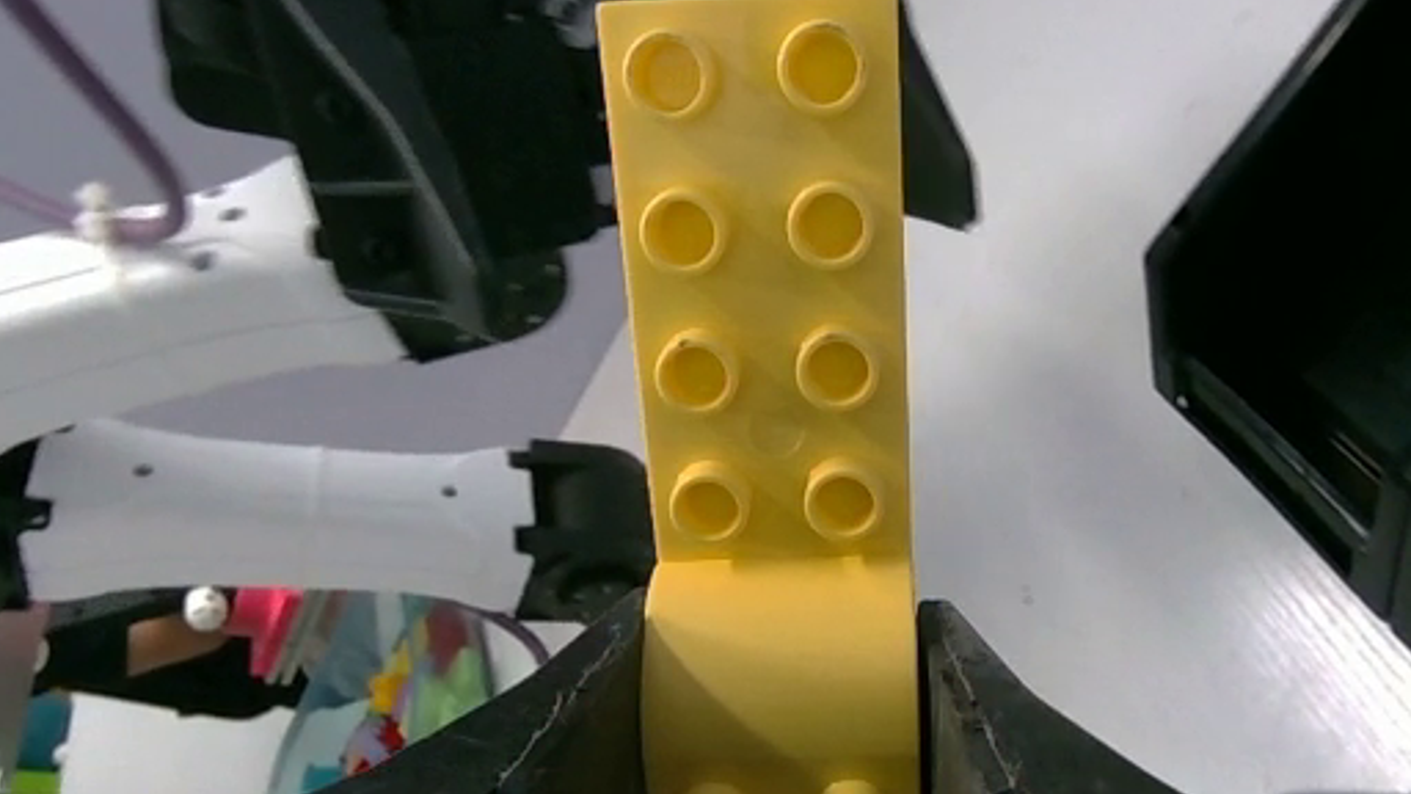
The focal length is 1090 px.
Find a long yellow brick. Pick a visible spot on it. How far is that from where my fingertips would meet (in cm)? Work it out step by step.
Where the fingertips would meet: at (793, 614), depth ≈ 14.9 cm
Long yellow brick: at (756, 321), depth ≈ 12.3 cm
Ahead = object depth - fingertip depth = 12.3 - 14.9 = -2.6 cm
Right of the fingertips ≈ -0.3 cm
Down from the fingertips ≈ -3.6 cm
Straight-line distance = sqrt(ahead^2 + right^2 + down^2) = sqrt((-2.6)^2 + (-0.3)^2 + (-3.6)^2) = 4.5 cm
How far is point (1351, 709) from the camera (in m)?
0.340
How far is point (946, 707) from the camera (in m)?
0.104
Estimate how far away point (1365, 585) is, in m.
0.306
